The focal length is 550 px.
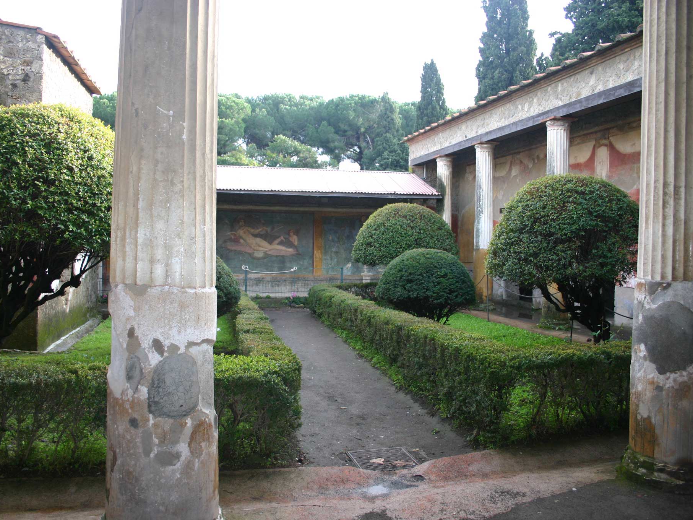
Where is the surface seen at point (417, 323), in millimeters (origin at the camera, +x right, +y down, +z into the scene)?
(983, 876, 7575)

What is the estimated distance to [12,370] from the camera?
4071 millimetres

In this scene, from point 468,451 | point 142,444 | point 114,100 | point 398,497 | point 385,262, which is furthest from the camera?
point 114,100

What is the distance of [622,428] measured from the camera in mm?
5204

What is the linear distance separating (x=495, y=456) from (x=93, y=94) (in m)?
12.1

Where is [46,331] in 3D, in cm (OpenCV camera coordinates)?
(-490, 117, 892)

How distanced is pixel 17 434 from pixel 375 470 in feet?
9.11

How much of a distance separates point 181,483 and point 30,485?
1892 mm

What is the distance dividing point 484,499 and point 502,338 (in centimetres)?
707

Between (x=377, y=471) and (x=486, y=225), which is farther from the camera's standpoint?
(x=486, y=225)

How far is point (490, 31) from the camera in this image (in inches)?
925

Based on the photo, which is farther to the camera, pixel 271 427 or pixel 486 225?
pixel 486 225

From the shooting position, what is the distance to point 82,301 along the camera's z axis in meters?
11.6

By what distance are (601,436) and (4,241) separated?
234 inches

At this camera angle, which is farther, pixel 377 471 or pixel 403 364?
pixel 403 364

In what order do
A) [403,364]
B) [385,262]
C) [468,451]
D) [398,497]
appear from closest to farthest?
[398,497]
[468,451]
[403,364]
[385,262]

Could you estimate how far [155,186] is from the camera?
106 inches

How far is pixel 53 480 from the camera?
12.9 ft

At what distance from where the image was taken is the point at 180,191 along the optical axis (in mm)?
2726

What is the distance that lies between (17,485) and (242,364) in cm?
179

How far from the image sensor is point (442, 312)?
10.8 m

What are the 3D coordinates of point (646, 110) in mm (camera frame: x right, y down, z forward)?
(2246, -1116, 4137)

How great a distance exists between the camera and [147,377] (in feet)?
8.86
